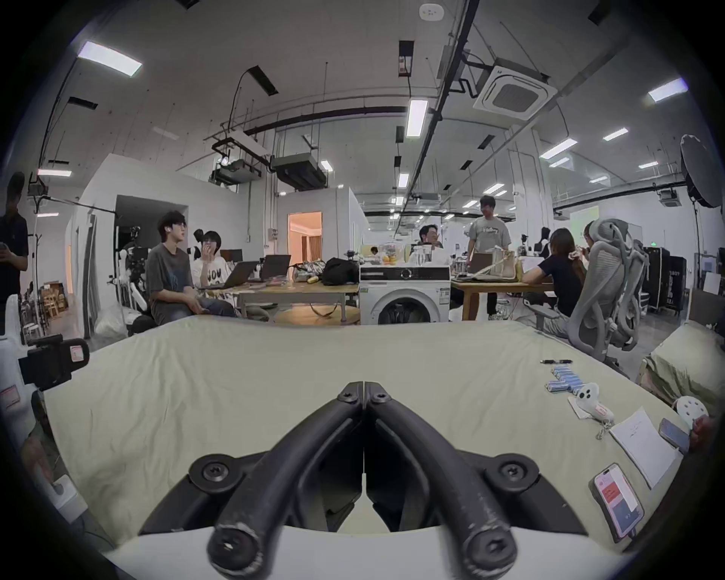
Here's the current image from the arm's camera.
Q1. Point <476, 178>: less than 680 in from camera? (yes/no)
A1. yes

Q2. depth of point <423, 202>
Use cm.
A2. 782.3 cm

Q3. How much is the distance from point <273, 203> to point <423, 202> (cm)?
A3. 553.1 cm

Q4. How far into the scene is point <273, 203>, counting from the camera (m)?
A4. 5.978 m

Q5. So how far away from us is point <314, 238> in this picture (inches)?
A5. 256.4 in

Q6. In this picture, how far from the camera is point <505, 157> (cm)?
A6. 512.3 cm

